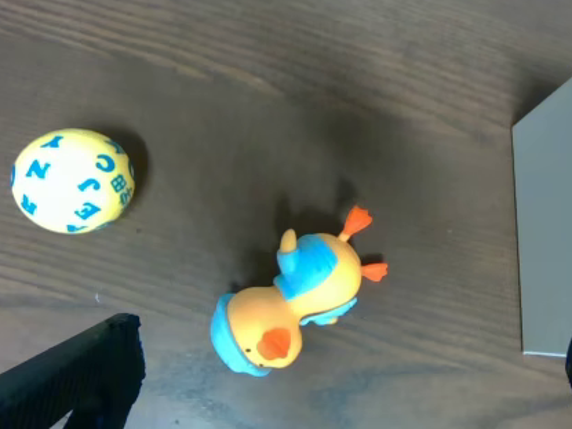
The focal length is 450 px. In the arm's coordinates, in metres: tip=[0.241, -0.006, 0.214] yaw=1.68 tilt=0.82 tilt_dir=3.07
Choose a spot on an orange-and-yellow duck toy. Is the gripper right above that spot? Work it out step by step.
Orange-and-yellow duck toy: pixel (261, 313)
Going straight down, the gripper lands at: (290, 342)
Gap right in the picture ≈ -0.018 m
Gap up in the picture ≈ 0.016 m
Picture right, in the arm's axes = (cos(yaw), sin(yaw)) = (cos(1.68), sin(1.68)) = (-0.109, 0.994)
Picture up, in the arm's axes = (-sin(yaw), cos(yaw)) = (-0.994, -0.109)
Move = gap right × picture right + gap up × picture up = -0.018 × (-0.109, 0.994) + 0.016 × (-0.994, -0.109) = (-0.014, -0.020) m
New position = tip + move = (0.241, -0.006) + (-0.014, -0.020) = (0.227, -0.026) m
Distance to move = √((-0.014)² + (-0.020)²) = 0.024 m
Lined up (within 0.02 m)? 0.024 ≥ 0.02, so no
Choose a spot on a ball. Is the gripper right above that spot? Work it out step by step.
Ball: pixel (72, 181)
Going straight down, the gripper lands at: (290, 342)
Gap right in the picture ≈ -0.130 m
Gap up in the picture ≈ 0.085 m
Picture right, in the arm's axes = (cos(yaw), sin(yaw)) = (cos(1.68), sin(1.68)) = (-0.109, 0.994)
Picture up, in the arm's axes = (-sin(yaw), cos(yaw)) = (-0.994, -0.109)
Move = gap right × picture right + gap up × picture up = -0.130 × (-0.109, 0.994) + 0.085 × (-0.994, -0.109) = (-0.070, -0.138) m
New position = tip + move = (0.241, -0.006) + (-0.070, -0.138) = (0.171, -0.144) m
Distance to move = √((-0.070)² + (-0.138)²) = 0.155 m
Lined up (within 0.02 m)? 0.155 ≥ 0.02, so no
